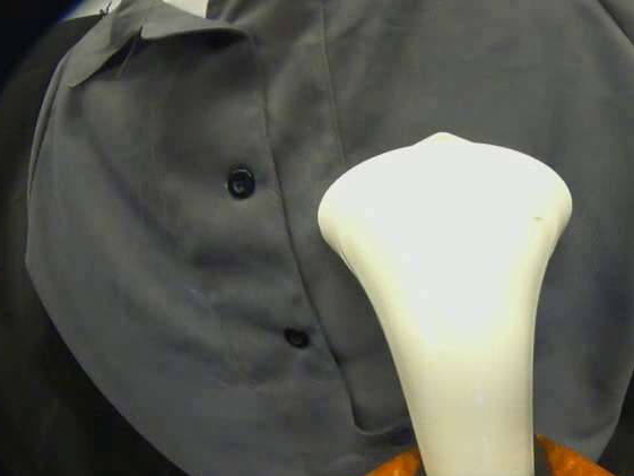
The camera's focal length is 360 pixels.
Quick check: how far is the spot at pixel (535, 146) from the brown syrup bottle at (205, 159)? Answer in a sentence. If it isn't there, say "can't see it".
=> can't see it
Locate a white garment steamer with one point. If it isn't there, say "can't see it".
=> (460, 325)
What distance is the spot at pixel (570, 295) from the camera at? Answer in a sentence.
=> It's 0.168 m away.
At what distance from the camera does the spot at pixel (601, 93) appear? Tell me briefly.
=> Depth: 0.138 m.
